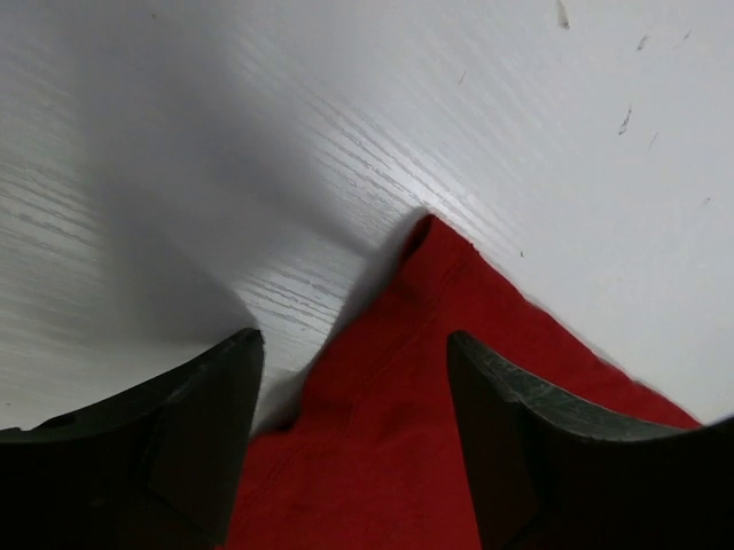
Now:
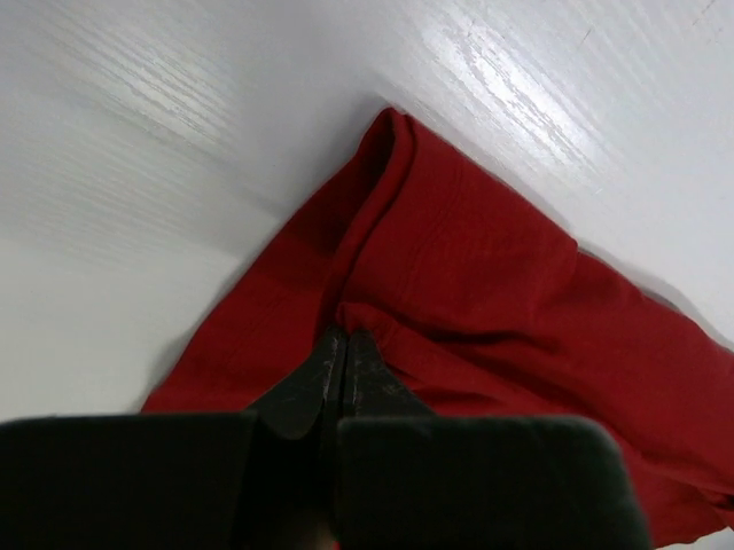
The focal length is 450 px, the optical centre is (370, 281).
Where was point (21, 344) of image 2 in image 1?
out of view
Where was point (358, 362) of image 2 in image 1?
on the gripper
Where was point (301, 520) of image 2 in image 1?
on the gripper
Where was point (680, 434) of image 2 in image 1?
out of view
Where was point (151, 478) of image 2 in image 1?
on the gripper
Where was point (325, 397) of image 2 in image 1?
on the gripper
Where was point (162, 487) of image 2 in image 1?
on the gripper
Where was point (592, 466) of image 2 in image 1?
on the gripper
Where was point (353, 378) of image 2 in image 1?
on the gripper
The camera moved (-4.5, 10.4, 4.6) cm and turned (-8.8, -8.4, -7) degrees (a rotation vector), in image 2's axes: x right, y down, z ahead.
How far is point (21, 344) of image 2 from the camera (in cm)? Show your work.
Same point in image 1: out of view, so can't triangulate
Depth ≈ 18.7 cm
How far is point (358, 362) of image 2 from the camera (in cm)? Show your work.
Same point in image 1: it moves with the camera, so can't triangulate
Depth ≈ 10.6 cm
